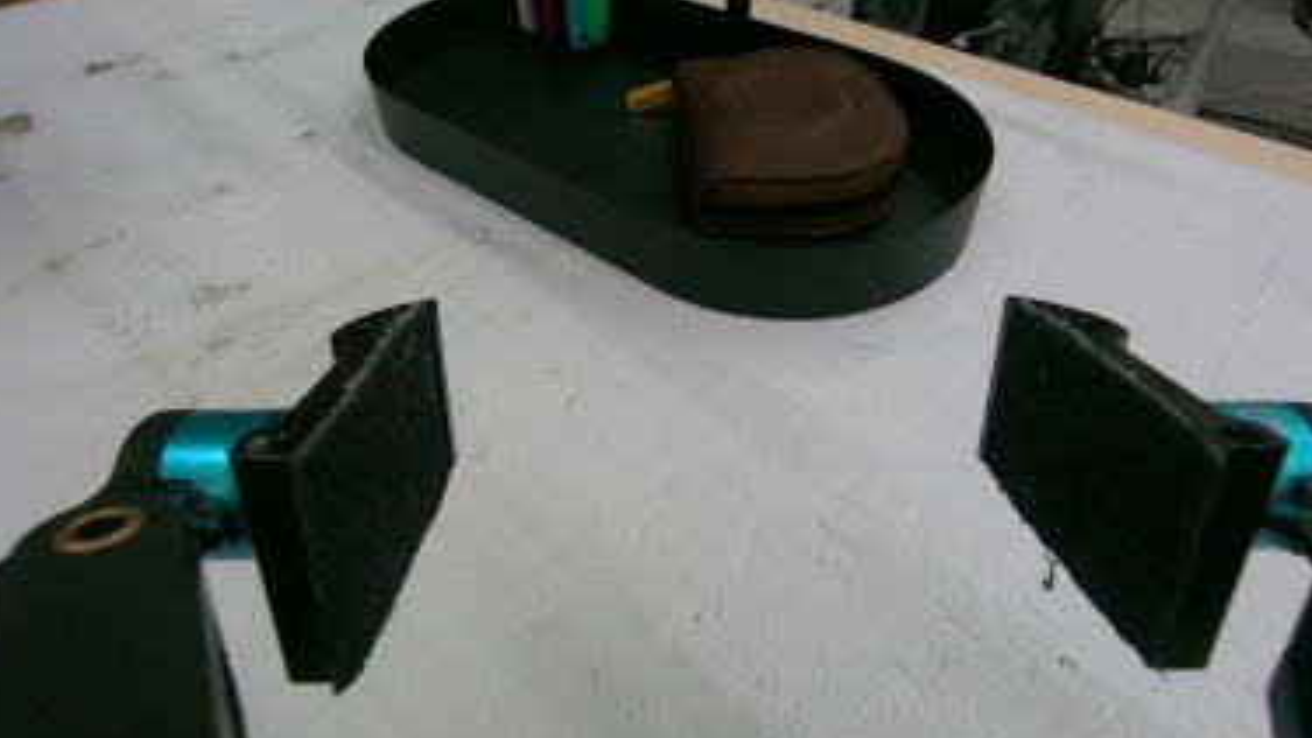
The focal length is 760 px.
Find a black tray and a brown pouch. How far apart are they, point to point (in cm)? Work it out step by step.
Black tray: pixel (502, 103), depth ≈ 37.3 cm
Brown pouch: pixel (795, 131), depth ≈ 28.8 cm
Gap in the image plane ≈ 13.6 cm
Depth gap = 37.3 - 28.8 = 8.5 cm
Distance = sqrt(gap in the image plane^2 + depth gap^2) = sqrt(13.6^2 + 8.5^2) = 16.0 cm
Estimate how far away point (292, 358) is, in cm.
25.3
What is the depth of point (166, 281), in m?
0.284
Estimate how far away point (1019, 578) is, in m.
0.190
